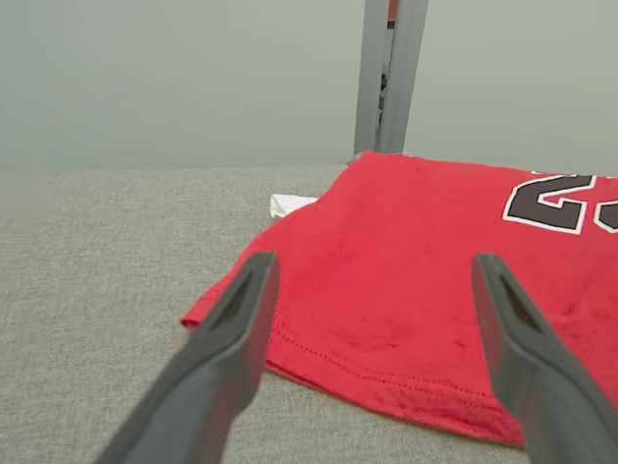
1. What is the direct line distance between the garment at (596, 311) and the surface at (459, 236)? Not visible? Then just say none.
88 mm
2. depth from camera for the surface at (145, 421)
68 mm
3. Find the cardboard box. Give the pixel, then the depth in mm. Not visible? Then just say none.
none
